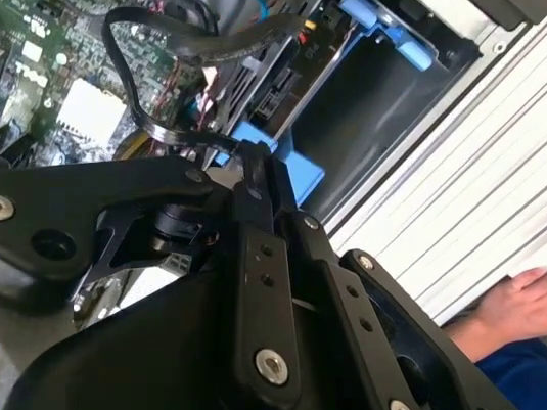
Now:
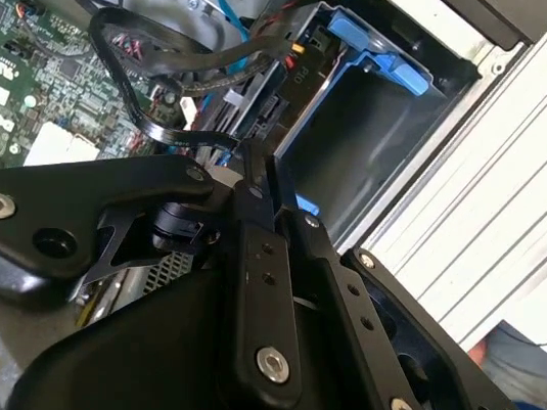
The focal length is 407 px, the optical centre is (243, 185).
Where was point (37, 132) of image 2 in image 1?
[68, 88]
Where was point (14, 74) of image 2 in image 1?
[46, 32]
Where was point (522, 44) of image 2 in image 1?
[525, 25]
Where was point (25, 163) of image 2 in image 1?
[57, 118]
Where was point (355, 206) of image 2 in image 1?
[359, 169]
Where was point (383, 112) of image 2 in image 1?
[394, 80]
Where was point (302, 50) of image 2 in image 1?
[314, 26]
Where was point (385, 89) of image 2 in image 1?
[396, 57]
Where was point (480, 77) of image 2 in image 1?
[481, 55]
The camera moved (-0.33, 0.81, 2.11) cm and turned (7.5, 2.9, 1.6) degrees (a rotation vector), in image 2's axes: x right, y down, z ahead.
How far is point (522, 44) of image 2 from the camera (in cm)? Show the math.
In image 1: (525, 25)
Lens distortion: small
With the camera's turn undone = (525, 25) rotated by (-7.5, -2.9, -1.6) degrees = (481, 81)
Shift in x = 481 - 522 = -41 px
Pixels from centre = 481 - 243 = 238 px
Depth = (focal length · move right - pixels from centre · move ahead) / shift = (407 · (-0.33) - 238 · 2.11) / (-41) = (-134.31 - 502.18) / (-41) = -636.49 / (-41) = 15.5 cm
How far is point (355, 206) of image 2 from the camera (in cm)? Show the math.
In image 1: (359, 169)
Lens distortion: small
With the camera's turn undone = (359, 169) rotated by (-7.5, -2.9, -1.6) degrees = (338, 219)
Shift in x = 338 - 355 = -17 px
Pixels from centre = 338 - 243 = 95 px
Depth = (focal length · move right - pixels from centre · move ahead) / shift = (407 · (-0.33) - 95 · 2.11) / (-17) = (-134.31 - 200.45) / (-17) = -334.76 / (-17) = 19.7 cm
